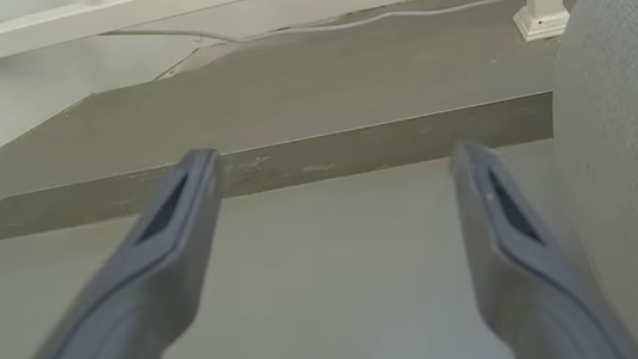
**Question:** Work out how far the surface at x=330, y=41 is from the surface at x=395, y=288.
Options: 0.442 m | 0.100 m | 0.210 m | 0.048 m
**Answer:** 0.442 m

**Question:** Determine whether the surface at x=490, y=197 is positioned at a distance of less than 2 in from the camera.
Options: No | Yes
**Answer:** No

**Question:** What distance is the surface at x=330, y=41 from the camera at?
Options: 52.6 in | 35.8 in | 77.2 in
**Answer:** 35.8 in

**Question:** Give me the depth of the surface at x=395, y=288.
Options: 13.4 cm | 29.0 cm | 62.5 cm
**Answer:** 62.5 cm

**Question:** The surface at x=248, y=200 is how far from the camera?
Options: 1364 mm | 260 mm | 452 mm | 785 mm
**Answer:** 785 mm

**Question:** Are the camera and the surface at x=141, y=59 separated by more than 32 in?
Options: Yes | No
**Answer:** Yes

